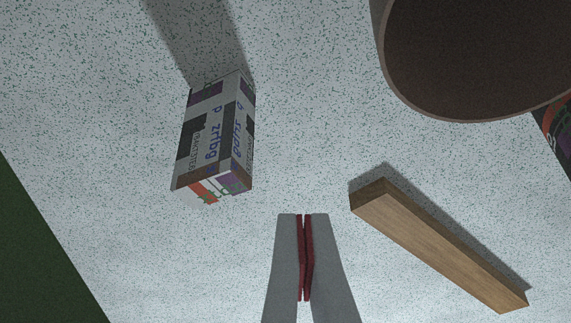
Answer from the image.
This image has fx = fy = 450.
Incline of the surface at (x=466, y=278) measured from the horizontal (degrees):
0 degrees
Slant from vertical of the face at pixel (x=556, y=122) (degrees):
0 degrees
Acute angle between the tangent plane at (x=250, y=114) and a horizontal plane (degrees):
90 degrees
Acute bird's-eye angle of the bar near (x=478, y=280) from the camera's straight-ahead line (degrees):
42 degrees
